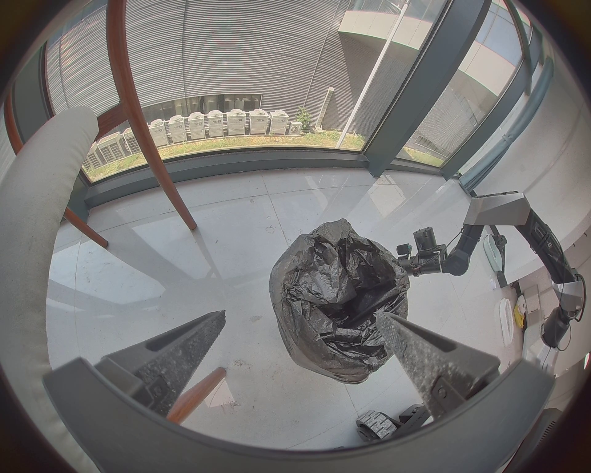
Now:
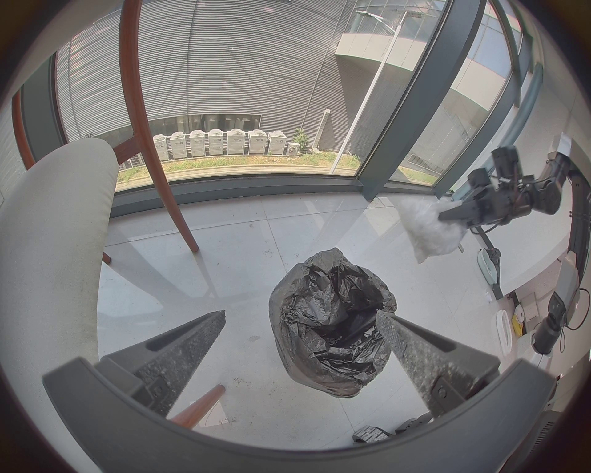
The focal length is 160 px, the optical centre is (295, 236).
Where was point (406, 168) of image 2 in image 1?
[412, 150]
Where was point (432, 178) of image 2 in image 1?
[438, 160]
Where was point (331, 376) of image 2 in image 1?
[339, 361]
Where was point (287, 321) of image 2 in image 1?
[289, 298]
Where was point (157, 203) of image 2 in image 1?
[153, 182]
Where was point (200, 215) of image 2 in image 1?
[197, 192]
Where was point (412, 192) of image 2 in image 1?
[419, 172]
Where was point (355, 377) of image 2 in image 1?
[365, 362]
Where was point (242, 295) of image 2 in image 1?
[243, 273]
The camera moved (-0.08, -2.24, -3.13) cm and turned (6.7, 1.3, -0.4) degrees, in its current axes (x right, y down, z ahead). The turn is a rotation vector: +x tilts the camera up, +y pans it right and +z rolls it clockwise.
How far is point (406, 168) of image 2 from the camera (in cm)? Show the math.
In image 1: (412, 150)
Lens distortion: too large to triangulate
Depth by eye ≈ 108.6 cm
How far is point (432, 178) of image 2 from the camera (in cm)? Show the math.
In image 1: (438, 160)
Lens distortion: too large to triangulate
Depth by eye ≈ 135.6 cm
